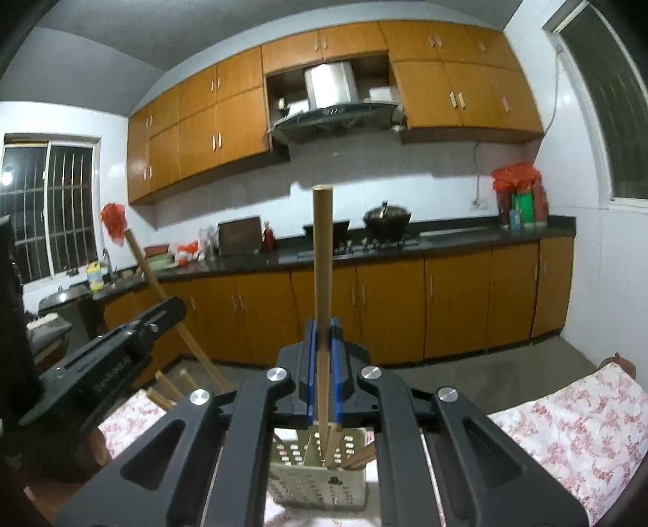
The camera depth at point (342, 438) is 0.23 m.
The distance from the camera to point (291, 199) is 1.92 m.
The camera sees point (367, 73) at a depth of 1.50 m.
From the look of it, point (354, 114) is 1.33 m from the camera.
Comparing point (348, 55) and point (200, 377), the smaller distance from the camera belongs to point (348, 55).
Seen from the camera, point (458, 373) lies at a depth of 1.21 m.
